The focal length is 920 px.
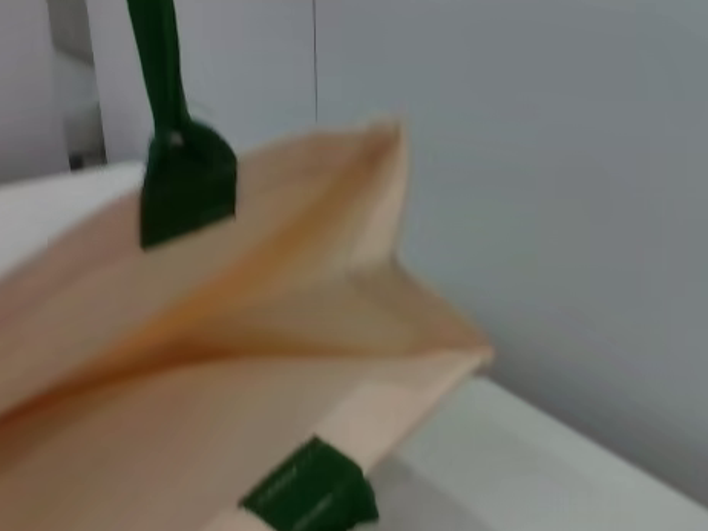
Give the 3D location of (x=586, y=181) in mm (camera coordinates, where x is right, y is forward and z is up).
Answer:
(119, 476, 43)

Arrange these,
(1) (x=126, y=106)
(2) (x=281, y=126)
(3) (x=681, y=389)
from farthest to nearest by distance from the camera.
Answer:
(1) (x=126, y=106)
(2) (x=281, y=126)
(3) (x=681, y=389)

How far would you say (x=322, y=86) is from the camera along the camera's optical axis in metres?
0.64

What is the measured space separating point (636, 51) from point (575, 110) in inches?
1.84

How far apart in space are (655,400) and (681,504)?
0.08m

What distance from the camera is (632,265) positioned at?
18.26 inches

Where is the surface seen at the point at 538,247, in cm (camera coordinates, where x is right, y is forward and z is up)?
(10.2, 51.3, 1.0)

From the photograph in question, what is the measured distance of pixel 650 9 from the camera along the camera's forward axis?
424 millimetres

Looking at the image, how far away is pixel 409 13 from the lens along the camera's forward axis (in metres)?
0.55

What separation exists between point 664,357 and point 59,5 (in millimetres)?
750

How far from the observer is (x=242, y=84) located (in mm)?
729

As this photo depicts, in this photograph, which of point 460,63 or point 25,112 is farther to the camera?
point 25,112

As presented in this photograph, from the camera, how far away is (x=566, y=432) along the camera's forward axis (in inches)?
17.64

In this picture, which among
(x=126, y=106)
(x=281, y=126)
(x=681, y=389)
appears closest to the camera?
(x=681, y=389)

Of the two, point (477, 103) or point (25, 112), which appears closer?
point (477, 103)

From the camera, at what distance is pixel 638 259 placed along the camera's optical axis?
459 millimetres

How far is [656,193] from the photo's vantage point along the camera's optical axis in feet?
1.45

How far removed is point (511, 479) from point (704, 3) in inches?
8.78

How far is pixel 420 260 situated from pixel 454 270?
0.03 m

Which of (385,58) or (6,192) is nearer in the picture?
(385,58)

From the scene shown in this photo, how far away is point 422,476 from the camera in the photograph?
0.42 m

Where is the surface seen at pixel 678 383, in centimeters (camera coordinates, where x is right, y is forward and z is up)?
(15.8, 45.4, -5.8)

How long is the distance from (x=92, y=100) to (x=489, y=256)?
583mm
